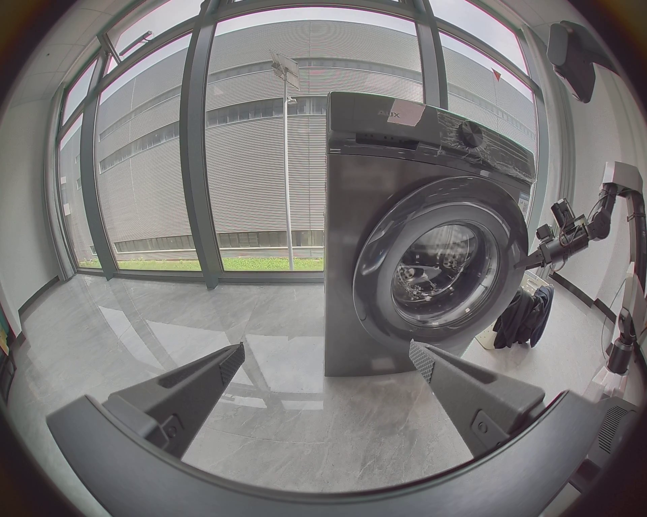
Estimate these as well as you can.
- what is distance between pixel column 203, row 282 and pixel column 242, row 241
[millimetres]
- 472mm.
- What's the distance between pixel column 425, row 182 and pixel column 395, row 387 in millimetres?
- 685mm.
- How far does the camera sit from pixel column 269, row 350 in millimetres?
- 709mm.
